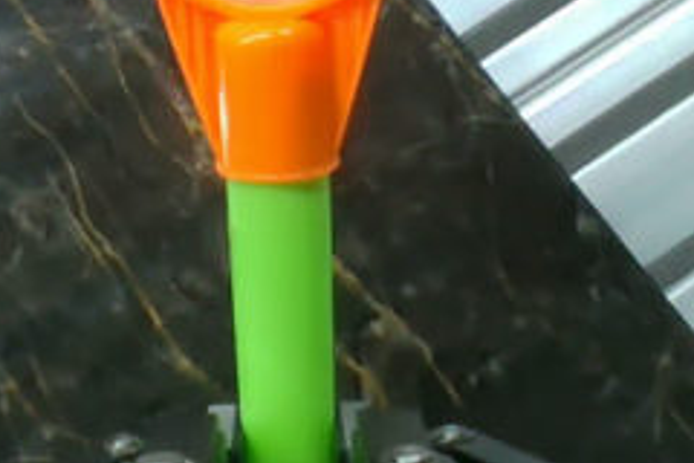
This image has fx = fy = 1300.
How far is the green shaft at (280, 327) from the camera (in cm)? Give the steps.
Real size ≈ 1.1 cm
Edges: (234, 328), (329, 326)
Size in the image = √((329 − 234)² + (328 − 326)²) = 95 px
Depth = focal length × real size ÷ size in the image = 1300 × 1.1 ÷ 95 = 15.1 cm
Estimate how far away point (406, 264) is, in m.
0.349
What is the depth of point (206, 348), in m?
0.342
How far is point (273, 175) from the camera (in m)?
0.148
